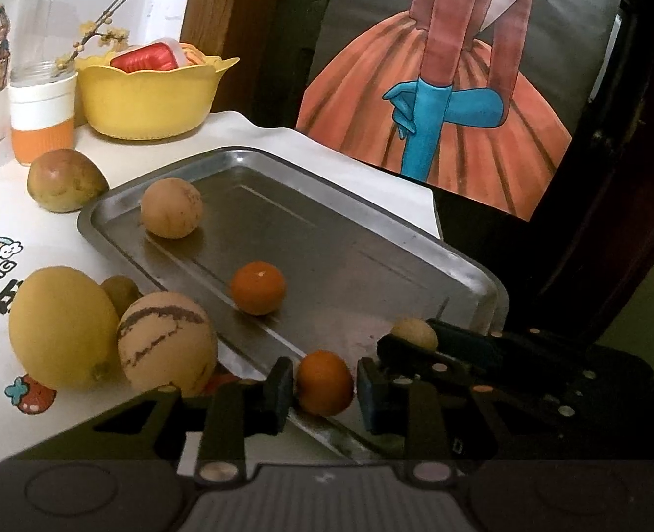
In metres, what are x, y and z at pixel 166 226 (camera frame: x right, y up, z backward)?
(-0.113, 0.028, -0.238)

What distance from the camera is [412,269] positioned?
287 mm

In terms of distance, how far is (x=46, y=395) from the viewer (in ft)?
0.432

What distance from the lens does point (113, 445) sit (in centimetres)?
6.1

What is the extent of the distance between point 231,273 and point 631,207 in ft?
2.699

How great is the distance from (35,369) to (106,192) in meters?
0.184

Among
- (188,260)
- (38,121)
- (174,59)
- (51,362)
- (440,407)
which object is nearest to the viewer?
(440,407)

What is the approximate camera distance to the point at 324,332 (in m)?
0.220

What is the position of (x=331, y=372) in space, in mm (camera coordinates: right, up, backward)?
(2, -43, -143)

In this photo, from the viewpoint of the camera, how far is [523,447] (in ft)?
0.202

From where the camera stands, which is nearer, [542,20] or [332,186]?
[332,186]

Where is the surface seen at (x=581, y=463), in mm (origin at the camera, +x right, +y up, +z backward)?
(52, -39, -52)

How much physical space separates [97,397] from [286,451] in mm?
97

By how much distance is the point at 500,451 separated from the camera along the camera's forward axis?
0.062m

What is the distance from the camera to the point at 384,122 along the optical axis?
721 mm

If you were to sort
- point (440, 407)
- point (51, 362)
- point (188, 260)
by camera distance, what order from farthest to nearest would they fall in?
point (188, 260)
point (51, 362)
point (440, 407)

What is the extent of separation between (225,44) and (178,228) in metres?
0.395

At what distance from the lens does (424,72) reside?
2.120ft

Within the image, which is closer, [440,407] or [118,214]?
[440,407]

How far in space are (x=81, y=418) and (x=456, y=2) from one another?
32.33 inches

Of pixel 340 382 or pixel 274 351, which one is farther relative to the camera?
pixel 274 351

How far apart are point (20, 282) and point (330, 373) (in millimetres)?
211

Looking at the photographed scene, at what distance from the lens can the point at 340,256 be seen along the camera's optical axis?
0.923ft
